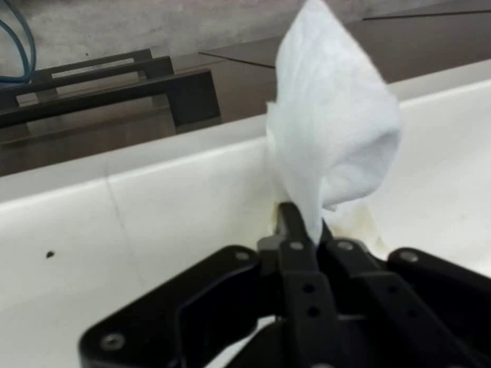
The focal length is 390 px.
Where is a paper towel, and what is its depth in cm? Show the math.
Pixel: (333, 116)
Edge pixels: (267, 151), (380, 75)
Span in the image = sqrt((380 - 267)^2 + (151 - 75)^2) = 136 px
Actual span ≈ 5.0 cm
Distance from the camera = focal length * actual span / span in the image = 390 * 5.0 / 136 = 14.3 cm
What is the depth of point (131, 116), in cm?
34.5
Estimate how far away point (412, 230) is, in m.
0.218
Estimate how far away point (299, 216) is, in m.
0.153
